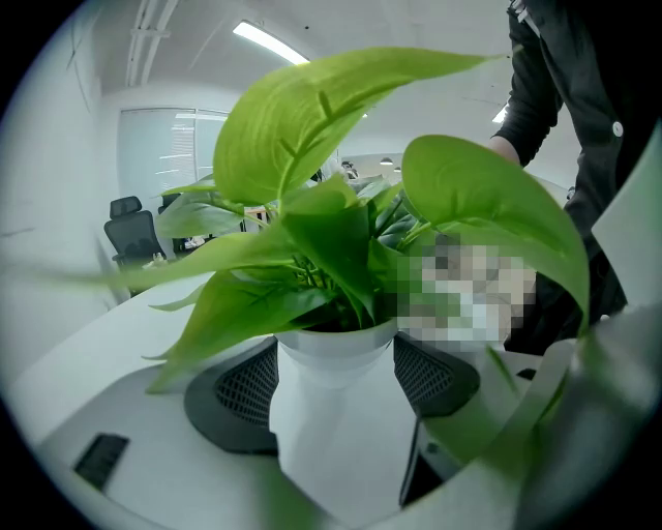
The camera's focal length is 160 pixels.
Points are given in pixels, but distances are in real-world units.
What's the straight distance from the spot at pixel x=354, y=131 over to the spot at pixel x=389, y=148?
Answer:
approximately 1.19 m
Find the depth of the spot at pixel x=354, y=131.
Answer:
approximately 3.95 m
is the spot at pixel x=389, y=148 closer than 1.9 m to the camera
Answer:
no
